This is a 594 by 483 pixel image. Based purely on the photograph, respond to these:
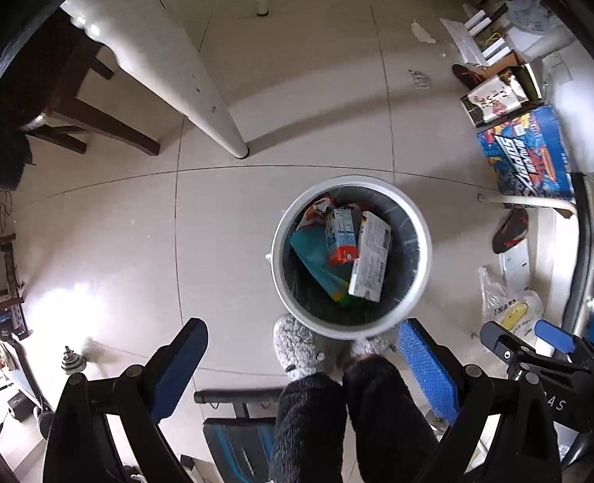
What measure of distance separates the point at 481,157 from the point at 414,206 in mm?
550

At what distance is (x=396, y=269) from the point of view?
412 mm

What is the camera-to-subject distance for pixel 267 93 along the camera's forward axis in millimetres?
576

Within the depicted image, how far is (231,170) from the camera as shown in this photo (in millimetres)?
592

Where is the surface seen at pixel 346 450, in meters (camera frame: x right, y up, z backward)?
(0.197, -0.840, -0.679)

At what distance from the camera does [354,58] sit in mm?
565

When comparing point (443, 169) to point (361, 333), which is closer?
point (361, 333)

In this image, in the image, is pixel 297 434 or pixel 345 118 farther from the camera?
pixel 345 118

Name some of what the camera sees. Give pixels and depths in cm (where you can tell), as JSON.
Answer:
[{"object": "round white bin", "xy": [277, 259], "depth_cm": 34.0}, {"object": "dark chair", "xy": [88, 114]}, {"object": "blue box", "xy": [527, 157]}, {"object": "teal packet", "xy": [314, 259], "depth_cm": 40.4}, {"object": "plastic bag", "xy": [512, 310]}, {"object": "snack bag", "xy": [319, 210], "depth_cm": 39.3}]

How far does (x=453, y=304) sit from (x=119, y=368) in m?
1.221

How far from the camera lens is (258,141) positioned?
587 millimetres

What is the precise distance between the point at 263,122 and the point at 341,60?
12.53 inches

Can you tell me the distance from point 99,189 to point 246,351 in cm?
71.4

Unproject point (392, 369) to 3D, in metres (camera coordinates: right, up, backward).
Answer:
(0.224, -0.299, -0.475)

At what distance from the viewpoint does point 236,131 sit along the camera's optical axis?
44.2 centimetres

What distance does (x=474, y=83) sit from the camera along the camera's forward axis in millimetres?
537

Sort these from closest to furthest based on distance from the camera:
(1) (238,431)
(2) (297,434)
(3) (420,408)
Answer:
1. (2) (297,434)
2. (1) (238,431)
3. (3) (420,408)

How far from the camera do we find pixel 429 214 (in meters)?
0.602
